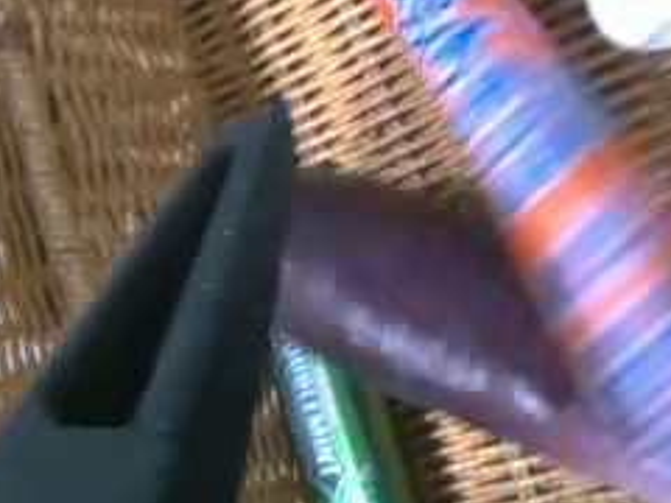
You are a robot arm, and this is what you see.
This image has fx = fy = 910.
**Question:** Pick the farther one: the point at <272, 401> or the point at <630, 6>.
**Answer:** the point at <272, 401>

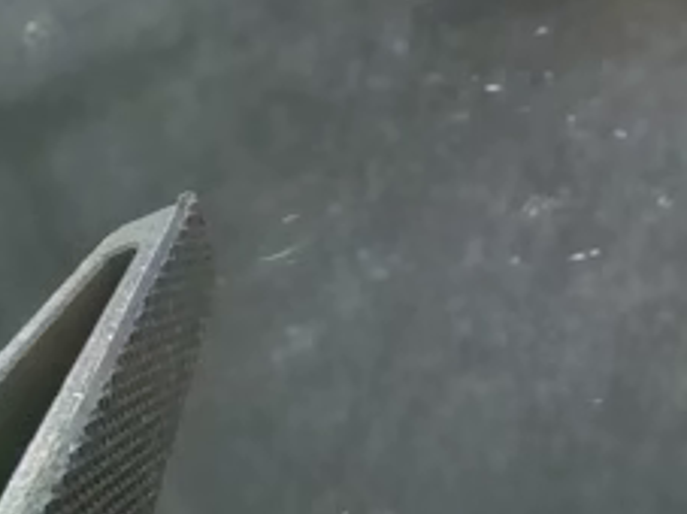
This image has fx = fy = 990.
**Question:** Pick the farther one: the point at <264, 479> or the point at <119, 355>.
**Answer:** the point at <264, 479>

